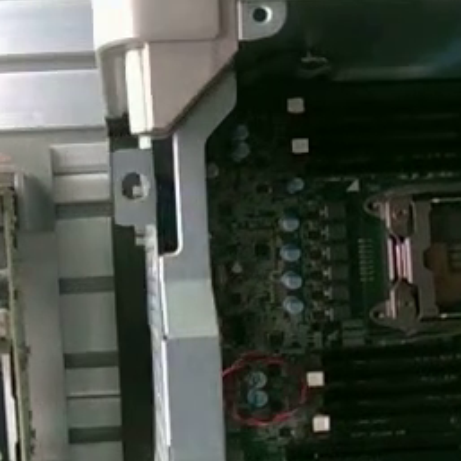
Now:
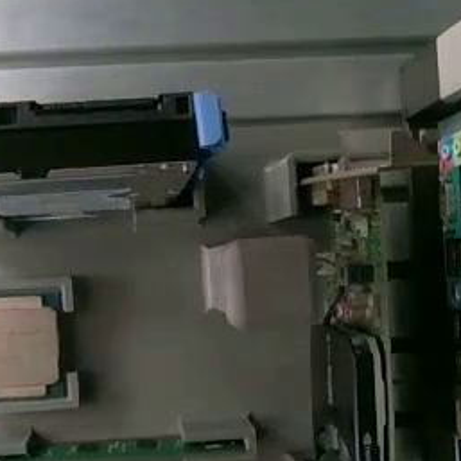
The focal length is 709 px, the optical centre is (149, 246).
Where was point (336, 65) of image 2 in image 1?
[49, 79]
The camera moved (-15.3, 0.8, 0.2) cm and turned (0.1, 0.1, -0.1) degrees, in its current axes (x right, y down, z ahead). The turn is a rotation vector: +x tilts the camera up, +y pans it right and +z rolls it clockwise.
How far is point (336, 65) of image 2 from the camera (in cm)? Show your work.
Same point in image 1: (49, 79)
Lens distortion: small
Without the rotation = (49, 79) rotated by (-0.1, -0.1, 0.1) degrees = (48, 80)
Disparity in x = 48 − 336 = -288 px
Pixels from centre = 48 − 149 = -101 px
Depth = (focal length × move right − pixels from centre × move ahead) / disparity = (709 × (-15.3) − (-101) × 0.2) / (-288) = (-10847.7 − (-20.2)) / (-288) = -10827.5 / (-288) = 37.6 cm
